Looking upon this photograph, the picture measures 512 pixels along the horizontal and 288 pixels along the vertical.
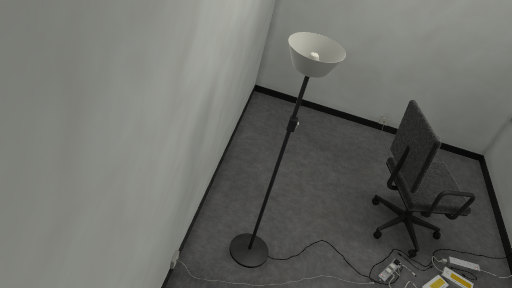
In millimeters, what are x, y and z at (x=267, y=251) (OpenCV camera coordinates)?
(73, 680, 2719)

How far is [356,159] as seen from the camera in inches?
143.51

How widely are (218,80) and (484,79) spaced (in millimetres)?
2549

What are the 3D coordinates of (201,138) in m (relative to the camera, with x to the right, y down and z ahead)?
(-0.269, -0.027, 2.124)

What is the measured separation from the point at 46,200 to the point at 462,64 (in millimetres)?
3525

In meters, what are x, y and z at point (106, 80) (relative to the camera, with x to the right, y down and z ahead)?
(-0.296, -0.126, 0.852)

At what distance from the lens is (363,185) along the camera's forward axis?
341.3cm

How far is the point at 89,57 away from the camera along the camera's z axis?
75.5cm

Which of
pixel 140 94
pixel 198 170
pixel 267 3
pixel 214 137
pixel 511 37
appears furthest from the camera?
pixel 511 37

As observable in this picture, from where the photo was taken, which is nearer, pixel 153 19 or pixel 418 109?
pixel 153 19

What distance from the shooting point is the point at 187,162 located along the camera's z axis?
195.9 cm

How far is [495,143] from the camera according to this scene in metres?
3.837

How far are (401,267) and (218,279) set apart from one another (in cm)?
124.3

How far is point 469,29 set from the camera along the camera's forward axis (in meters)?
3.344

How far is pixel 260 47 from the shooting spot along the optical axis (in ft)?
11.561

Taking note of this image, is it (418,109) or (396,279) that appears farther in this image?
(396,279)

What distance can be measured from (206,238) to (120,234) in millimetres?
1481

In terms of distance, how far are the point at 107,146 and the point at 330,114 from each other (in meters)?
3.294

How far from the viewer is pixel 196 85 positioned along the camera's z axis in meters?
1.650

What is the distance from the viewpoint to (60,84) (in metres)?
0.689

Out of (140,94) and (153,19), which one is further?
(140,94)

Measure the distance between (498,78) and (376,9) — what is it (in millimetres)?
1165

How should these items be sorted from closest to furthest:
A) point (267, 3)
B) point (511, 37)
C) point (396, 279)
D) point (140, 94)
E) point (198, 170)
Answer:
1. point (140, 94)
2. point (198, 170)
3. point (396, 279)
4. point (267, 3)
5. point (511, 37)
